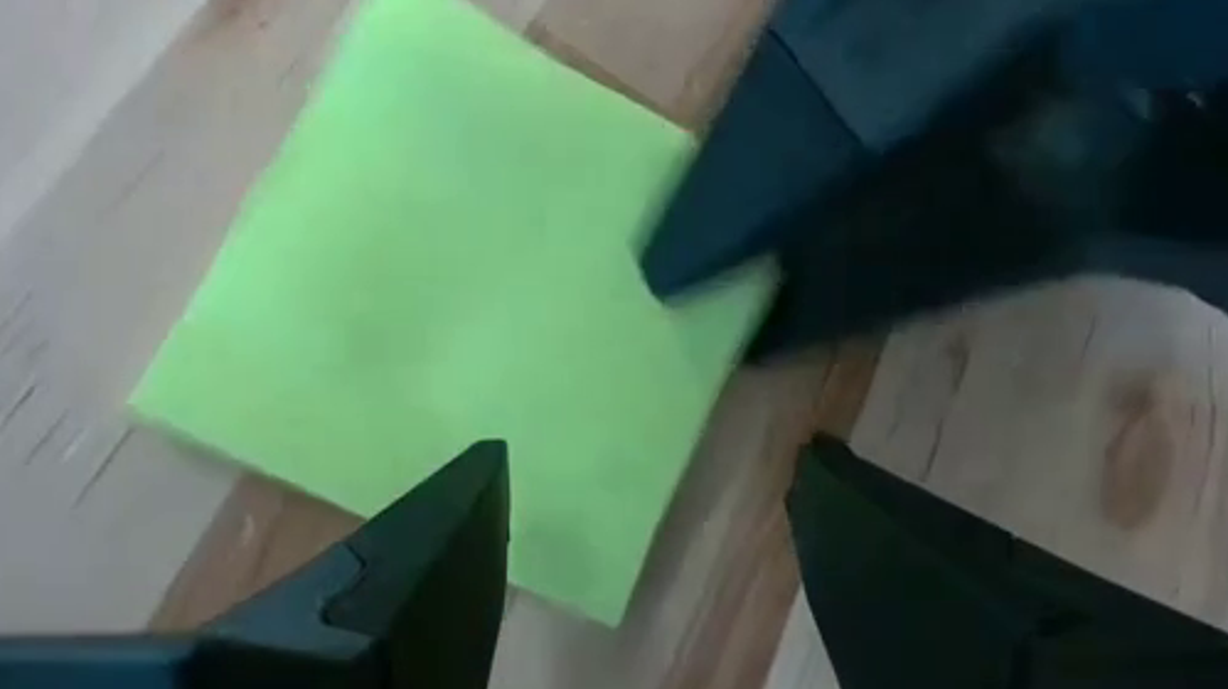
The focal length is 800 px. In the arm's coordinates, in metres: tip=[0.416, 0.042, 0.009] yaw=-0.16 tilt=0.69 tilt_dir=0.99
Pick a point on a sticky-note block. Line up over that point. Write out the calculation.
Sticky-note block: pixel (454, 313)
Going straight down, the gripper lands at: (622, 491)
Error right in the picture ~ -0.027 m
Error up in the picture ~ 0.026 m
Picture right, in the arm's axes = (cos(yaw), sin(yaw)) = (cos(-0.16), sin(-0.16)) = (0.987, -0.159)
Picture up, in the arm's axes = (-sin(yaw), cos(yaw)) = (0.159, 0.987)
Move = error right * picture right + error up * picture up = -0.027 * (0.987, -0.159) + 0.026 * (0.159, 0.987) = (-0.023, 0.030) m
Target = tip + move = (0.416, 0.042) + (-0.023, 0.030) = (0.393, 0.072) m
Distance to move = sqrt((-0.023)**2 + 0.030**2) = 0.038 m
Lined up to begin with (within 0.02 m)? 0.038 >= 0.02, so no
